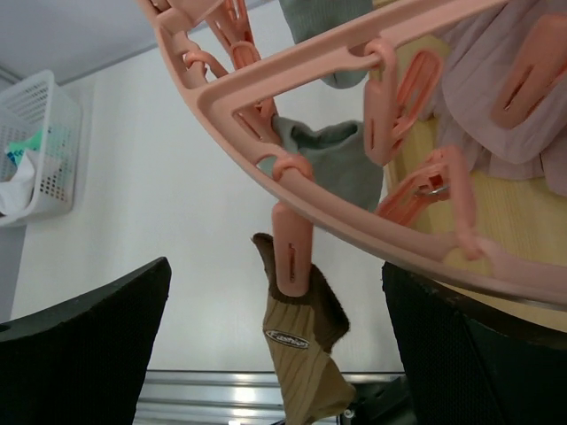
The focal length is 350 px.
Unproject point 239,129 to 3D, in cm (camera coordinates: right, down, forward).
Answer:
(-1.4, -2.8, 11.3)

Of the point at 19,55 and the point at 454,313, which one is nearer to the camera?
the point at 454,313

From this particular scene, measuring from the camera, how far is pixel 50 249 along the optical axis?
77.2 centimetres

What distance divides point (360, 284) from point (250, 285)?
0.177 metres

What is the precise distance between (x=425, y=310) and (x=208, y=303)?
523mm

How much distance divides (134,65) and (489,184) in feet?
2.635

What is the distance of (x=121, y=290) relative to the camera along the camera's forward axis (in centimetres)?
10.4

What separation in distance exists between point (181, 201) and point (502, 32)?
54.7 centimetres

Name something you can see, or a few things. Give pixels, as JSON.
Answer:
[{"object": "salmon-pink hanger", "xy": [348, 221]}, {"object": "single clip", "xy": [291, 248]}, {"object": "grey-green sock", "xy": [341, 164]}]

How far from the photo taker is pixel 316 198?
98 millimetres

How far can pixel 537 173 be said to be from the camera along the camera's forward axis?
0.435 m

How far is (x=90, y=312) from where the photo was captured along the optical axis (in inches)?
3.43

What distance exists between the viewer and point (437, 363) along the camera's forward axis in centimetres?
9.8

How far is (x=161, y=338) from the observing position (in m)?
0.601

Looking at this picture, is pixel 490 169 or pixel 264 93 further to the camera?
pixel 490 169

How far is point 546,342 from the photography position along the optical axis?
64 millimetres

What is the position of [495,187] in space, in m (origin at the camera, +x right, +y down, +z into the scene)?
(0.284, -0.038, 0.459)

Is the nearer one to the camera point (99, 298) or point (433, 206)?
point (99, 298)
